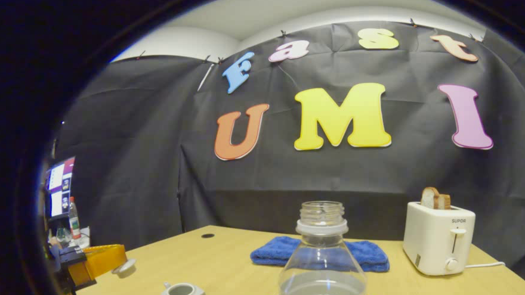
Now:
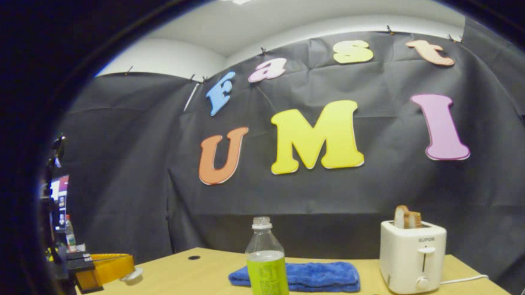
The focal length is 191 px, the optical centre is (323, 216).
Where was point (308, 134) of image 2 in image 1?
[334, 113]
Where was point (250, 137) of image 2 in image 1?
[271, 113]
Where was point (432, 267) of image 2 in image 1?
[461, 249]
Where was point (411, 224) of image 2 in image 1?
[441, 206]
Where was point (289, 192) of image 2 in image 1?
[312, 169]
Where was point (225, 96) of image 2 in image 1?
[244, 75]
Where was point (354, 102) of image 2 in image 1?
[382, 85]
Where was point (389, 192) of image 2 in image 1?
[416, 174]
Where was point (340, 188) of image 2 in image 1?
[367, 167]
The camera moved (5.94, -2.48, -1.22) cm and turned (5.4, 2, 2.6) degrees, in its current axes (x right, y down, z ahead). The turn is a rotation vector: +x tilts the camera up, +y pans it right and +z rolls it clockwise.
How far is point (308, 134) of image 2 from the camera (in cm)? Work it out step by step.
In image 1: (334, 113)
Lens distortion: too large to triangulate
Depth by eye: about 66.6 cm
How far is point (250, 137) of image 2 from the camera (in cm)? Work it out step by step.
In image 1: (271, 113)
Lens distortion: too large to triangulate
Depth by eye: about 75.9 cm
